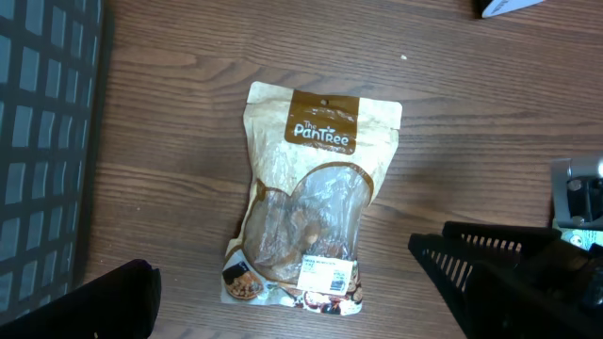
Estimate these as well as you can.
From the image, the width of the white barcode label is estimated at 0.05 metres.
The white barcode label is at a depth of 0.30 metres.
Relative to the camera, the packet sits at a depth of 0.30 metres.
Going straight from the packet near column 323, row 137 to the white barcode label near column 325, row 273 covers 0.13 metres.
